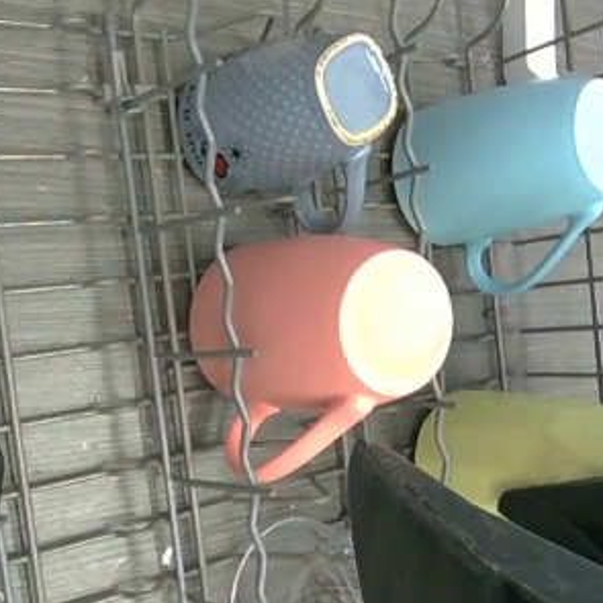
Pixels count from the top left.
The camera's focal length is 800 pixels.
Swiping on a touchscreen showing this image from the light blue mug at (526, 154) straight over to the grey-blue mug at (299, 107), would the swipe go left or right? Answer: left
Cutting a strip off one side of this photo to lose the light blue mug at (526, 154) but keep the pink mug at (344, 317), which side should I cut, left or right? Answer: right
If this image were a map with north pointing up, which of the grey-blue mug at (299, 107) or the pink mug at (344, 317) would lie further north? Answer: the grey-blue mug
